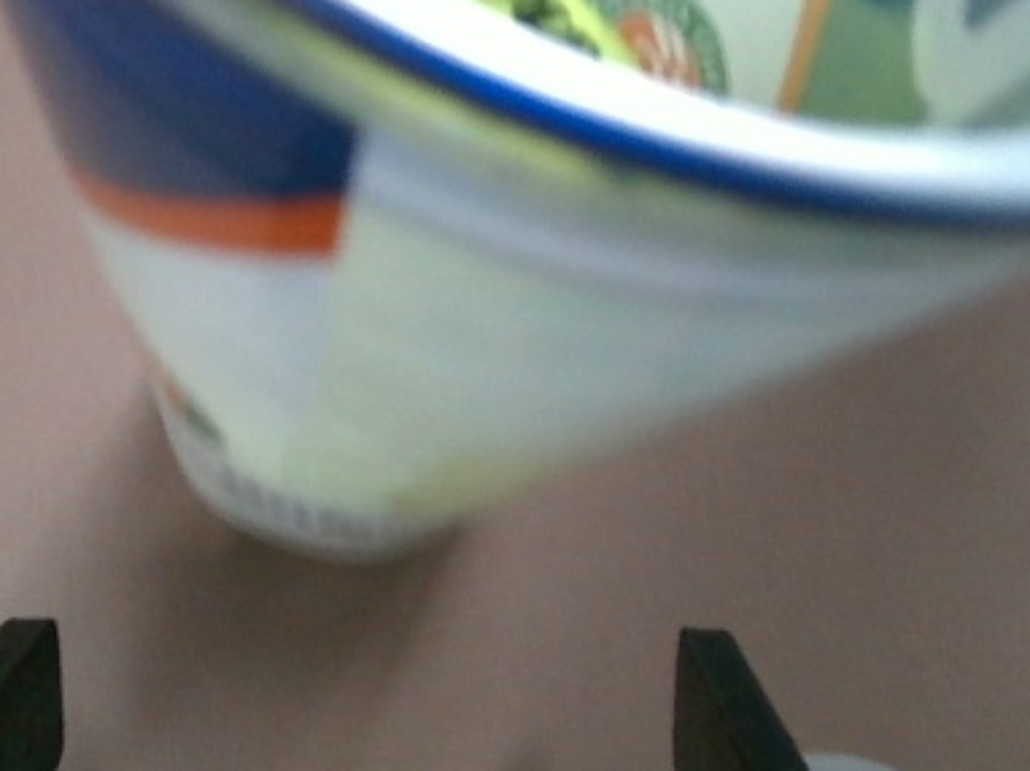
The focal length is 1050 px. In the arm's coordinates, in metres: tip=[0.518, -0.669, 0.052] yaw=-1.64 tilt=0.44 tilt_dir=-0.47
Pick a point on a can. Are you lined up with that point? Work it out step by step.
Can: pixel (373, 362)
Going straight down, the gripper lands at: (337, 674)
Gap right in the picture ≈ -0.011 m (measured parallel to the ground, though from here the point appears right of the landing spot)
Gap up in the picture ≈ 0.028 m
Picture right, in the arm's axes = (cos(yaw), sin(yaw)) = (cos(-1.64), sin(-1.64)) = (-0.069, -0.998)
Picture up, in the arm's axes = (-sin(yaw), cos(yaw)) = (0.998, -0.069)
Move = gap right × picture right + gap up × picture up = -0.011 × (-0.069, -0.998) + 0.028 × (0.998, -0.069) = (0.029, 0.009) m
New position = tip + move = (0.518, -0.669) + (0.029, 0.009) = (0.547, -0.660) m
Distance to move = √(0.029² + 0.009²) = 0.030 m
Lined up (within 0.02 m)? 0.030 ≥ 0.02, so no
